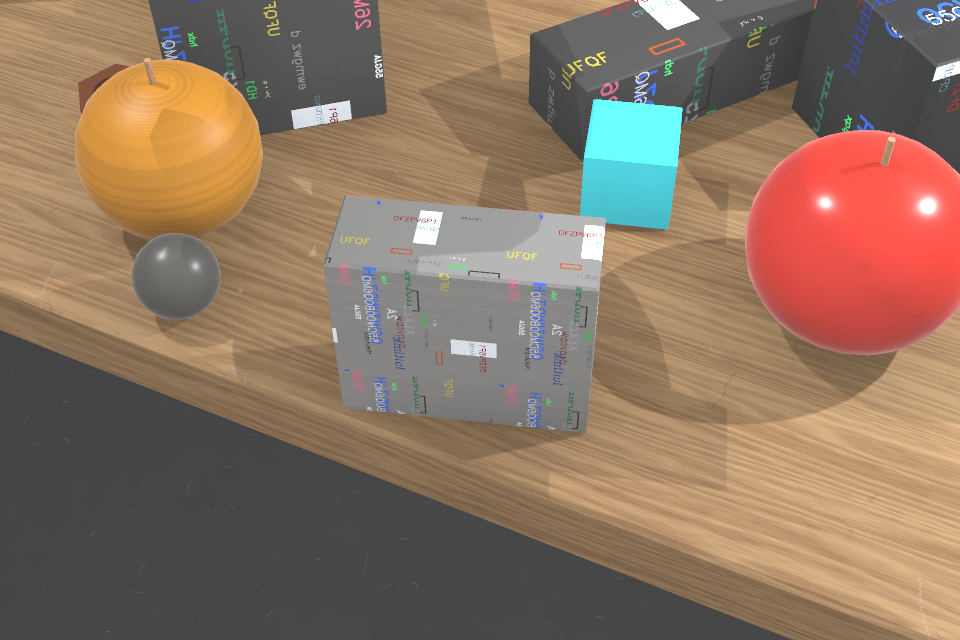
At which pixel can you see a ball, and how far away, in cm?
(175, 276), 44.1 cm

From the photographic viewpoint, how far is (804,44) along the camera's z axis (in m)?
0.54

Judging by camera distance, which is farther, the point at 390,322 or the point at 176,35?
the point at 176,35

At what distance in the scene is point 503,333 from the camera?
39.4 cm

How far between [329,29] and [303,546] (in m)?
0.75

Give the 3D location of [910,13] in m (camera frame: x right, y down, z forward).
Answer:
(0.158, -0.113, 0.464)

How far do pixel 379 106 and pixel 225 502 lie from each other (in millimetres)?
742

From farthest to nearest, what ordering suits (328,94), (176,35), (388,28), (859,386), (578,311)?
(388,28) → (328,94) → (176,35) → (859,386) → (578,311)

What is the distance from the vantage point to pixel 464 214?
0.40m

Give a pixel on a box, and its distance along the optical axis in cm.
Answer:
[465, 311], 38.9 cm

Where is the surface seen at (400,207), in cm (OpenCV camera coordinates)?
(-2.5, -3.5, 39.8)

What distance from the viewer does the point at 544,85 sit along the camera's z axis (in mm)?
523

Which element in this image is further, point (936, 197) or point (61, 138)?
point (61, 138)

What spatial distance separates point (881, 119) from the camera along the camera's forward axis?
483mm

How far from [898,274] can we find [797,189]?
0.140 feet

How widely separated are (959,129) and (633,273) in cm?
13.4

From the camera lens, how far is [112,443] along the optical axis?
1.25m

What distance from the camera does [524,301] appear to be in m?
0.38

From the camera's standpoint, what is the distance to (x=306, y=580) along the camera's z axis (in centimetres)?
114.5
